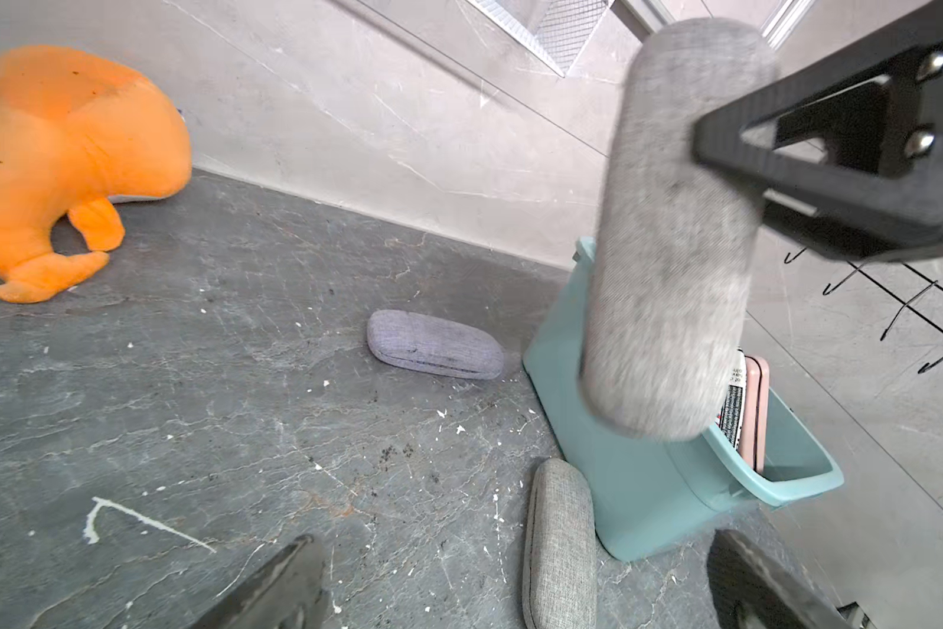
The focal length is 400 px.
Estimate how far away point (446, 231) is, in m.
0.720
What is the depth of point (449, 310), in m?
0.536
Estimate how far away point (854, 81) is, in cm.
12.3
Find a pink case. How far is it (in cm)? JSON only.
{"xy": [754, 429], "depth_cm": 41.5}
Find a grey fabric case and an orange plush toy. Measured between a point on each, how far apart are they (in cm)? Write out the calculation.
Grey fabric case: at (561, 589), depth ≈ 30.5 cm
Orange plush toy: at (77, 139), depth ≈ 31.3 cm
Offset in the image plane ≈ 50.4 cm
Depth offset = 31.3 − 30.5 = 0.8 cm
Distance = √(offset in the image plane² + depth offset²) = √(50.4² + 0.8²) = 50.4 cm
